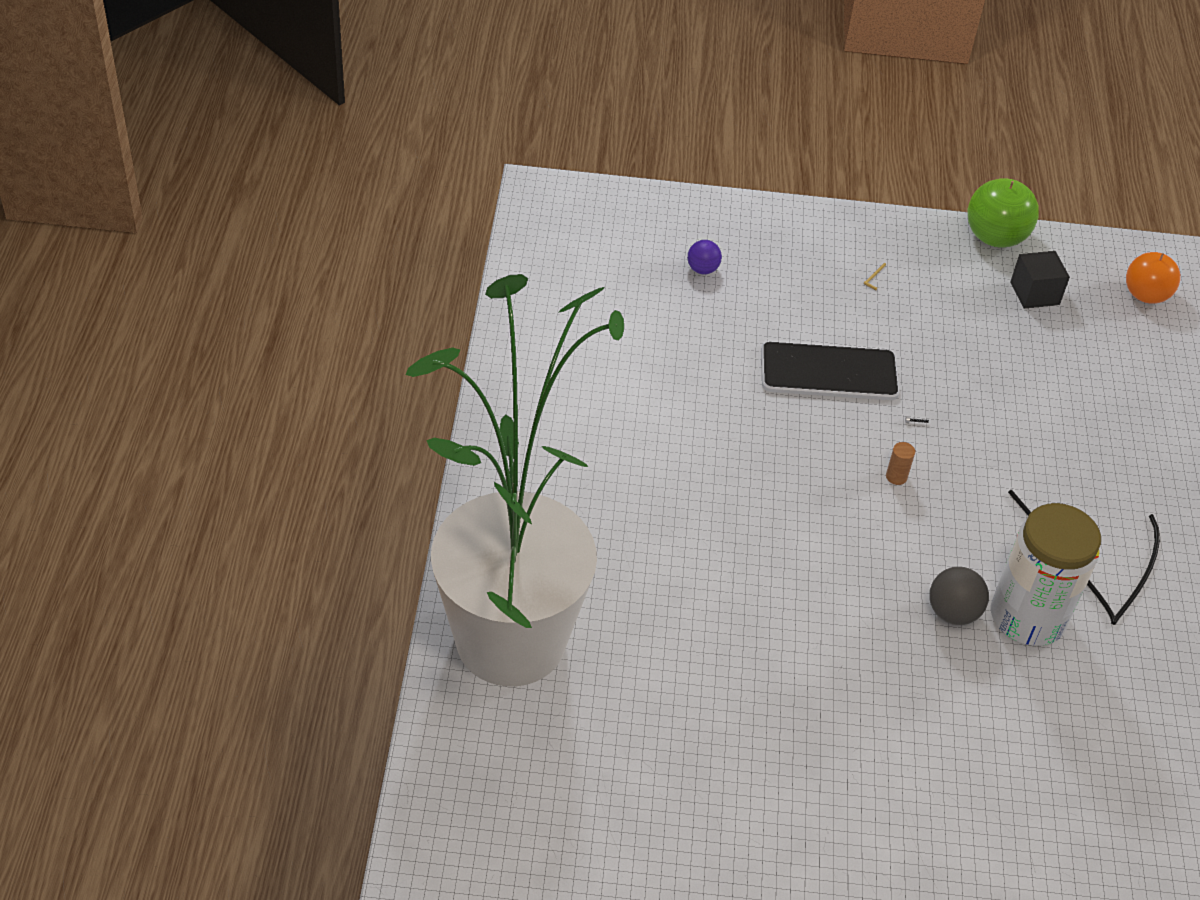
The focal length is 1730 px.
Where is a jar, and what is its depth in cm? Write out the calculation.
Location: (1046, 574)
Endpoints: (1008, 557), (1083, 591)
Size in the image = √((1083 − 1008)² + (591 − 557)²) = 82 px
Physical size ≈ 7.5 cm
Depth = focal length × physical size / size in the image = 1730 × 7.5 / 82 = 158.2 cm
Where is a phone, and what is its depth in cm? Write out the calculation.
Location: (829, 370)
Endpoints: (761, 366), (897, 375)
Size in the image = √((897 − 761)² + (375 − 366)²) = 136 px
Physical size ≈ 15.0 cm
Depth = focal length × physical size / size in the image = 1730 × 15.0 / 136 = 190.8 cm
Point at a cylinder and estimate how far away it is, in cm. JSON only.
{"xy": [900, 463], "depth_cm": 177.9}
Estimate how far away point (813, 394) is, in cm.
187.9
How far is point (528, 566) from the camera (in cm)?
153.9
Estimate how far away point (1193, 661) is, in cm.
167.9
